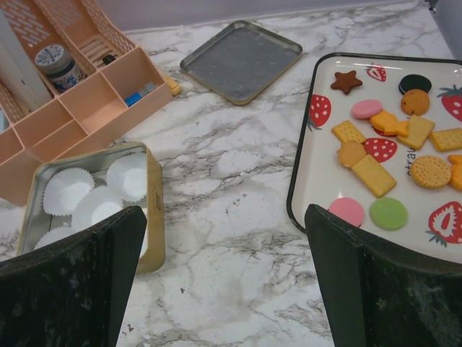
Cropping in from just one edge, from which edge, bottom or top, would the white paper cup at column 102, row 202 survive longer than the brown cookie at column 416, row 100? top
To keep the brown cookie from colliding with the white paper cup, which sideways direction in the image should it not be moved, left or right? left
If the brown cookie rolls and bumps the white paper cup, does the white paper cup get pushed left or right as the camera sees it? left
